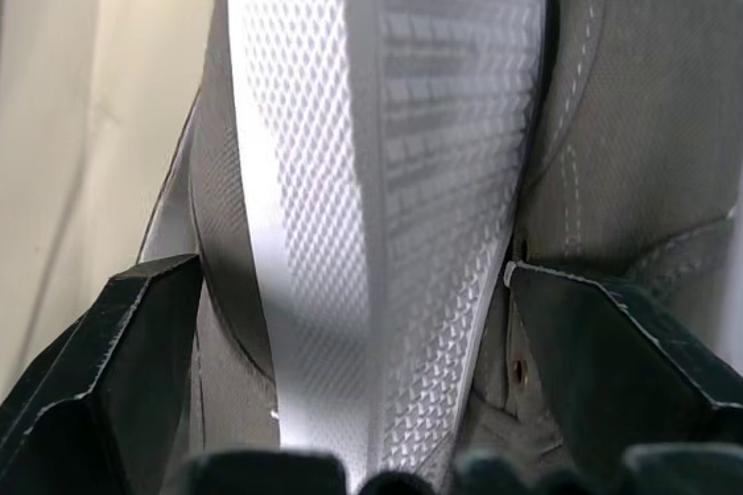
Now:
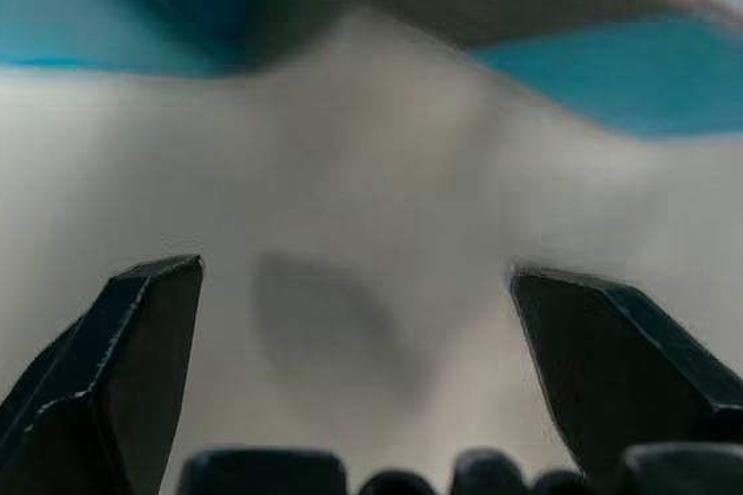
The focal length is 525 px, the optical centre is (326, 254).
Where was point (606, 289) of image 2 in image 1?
on the gripper
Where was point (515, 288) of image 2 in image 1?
moved
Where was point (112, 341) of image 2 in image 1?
on the gripper
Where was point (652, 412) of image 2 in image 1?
on the gripper
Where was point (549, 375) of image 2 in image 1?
on the gripper
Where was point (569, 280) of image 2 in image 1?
on the gripper
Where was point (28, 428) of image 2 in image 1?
on the gripper
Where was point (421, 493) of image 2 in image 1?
on the gripper
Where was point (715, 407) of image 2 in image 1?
on the gripper
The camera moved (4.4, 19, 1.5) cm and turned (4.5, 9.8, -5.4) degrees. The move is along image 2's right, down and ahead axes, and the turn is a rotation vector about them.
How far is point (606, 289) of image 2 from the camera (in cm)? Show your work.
In image 1: it moves with the camera, so can't triangulate
Estimated depth ≈ 7.6 cm
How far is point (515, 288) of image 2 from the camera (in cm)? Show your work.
In image 1: it moved, so can't triangulate
Estimated depth ≈ 10.0 cm
